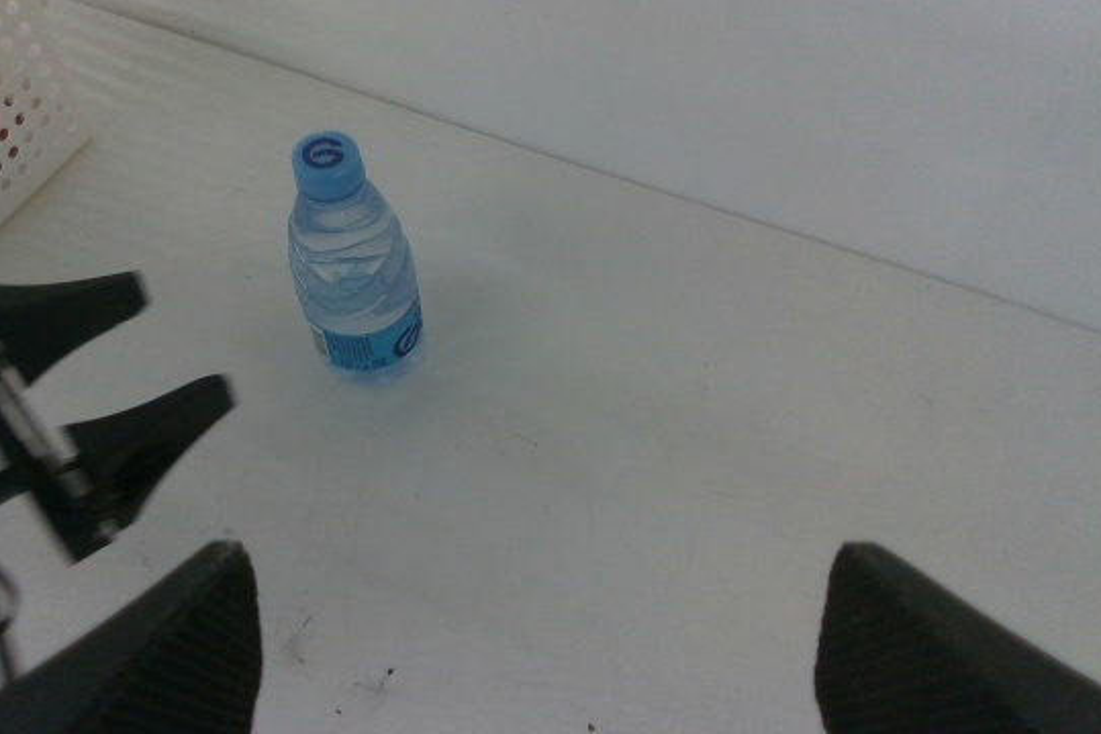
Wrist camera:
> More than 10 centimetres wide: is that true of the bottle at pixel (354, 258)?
nope
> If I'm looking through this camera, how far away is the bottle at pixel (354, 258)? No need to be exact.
46 centimetres or so.
